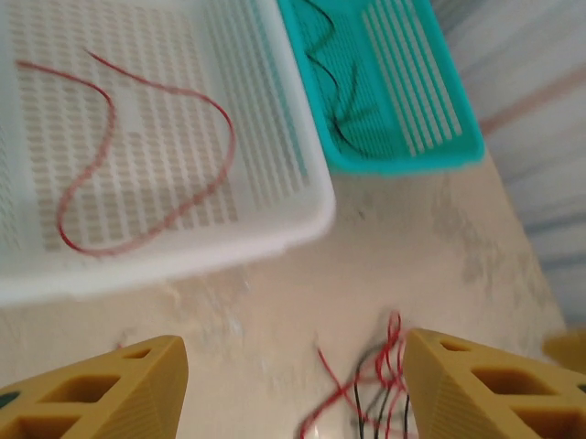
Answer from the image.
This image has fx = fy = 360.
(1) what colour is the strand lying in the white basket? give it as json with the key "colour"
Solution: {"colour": "red"}
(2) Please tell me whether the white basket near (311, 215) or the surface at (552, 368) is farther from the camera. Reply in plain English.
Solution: The white basket near (311, 215) is further away.
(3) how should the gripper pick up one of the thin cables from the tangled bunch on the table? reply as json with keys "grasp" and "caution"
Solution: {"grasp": "pinch a single loose strand near a free end", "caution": "lift slowly so the other strands don't get dragged along"}
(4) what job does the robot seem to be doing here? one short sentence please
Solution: it seems to be sorting thin cables into baskets by colour.
